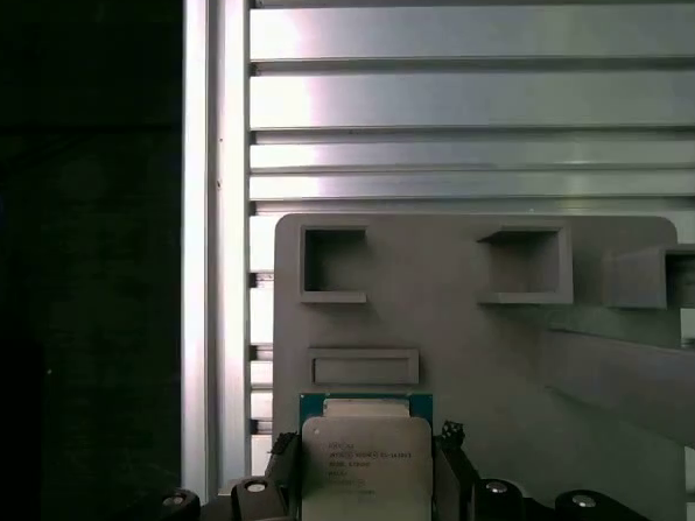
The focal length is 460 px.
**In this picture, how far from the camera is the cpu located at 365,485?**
14.8 cm

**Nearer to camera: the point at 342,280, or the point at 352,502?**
the point at 352,502

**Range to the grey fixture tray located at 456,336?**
24.6 cm

